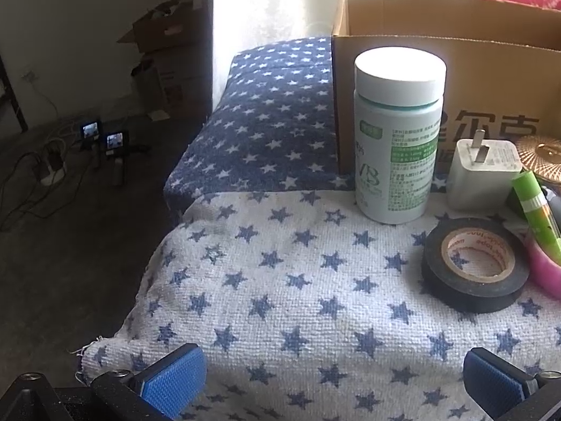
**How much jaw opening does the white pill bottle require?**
about 48 millimeters

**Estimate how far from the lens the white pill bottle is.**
about 190 millimeters

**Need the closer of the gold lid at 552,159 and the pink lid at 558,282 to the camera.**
the pink lid

